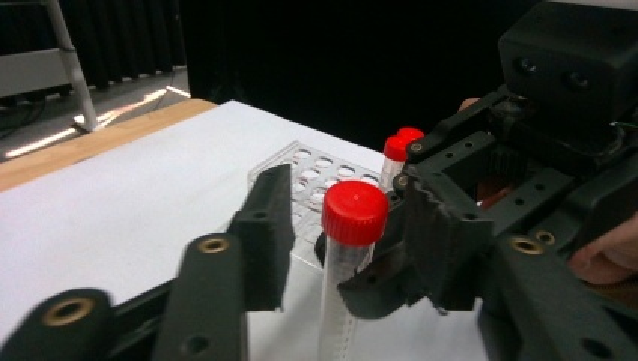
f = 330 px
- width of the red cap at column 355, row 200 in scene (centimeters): 2.3
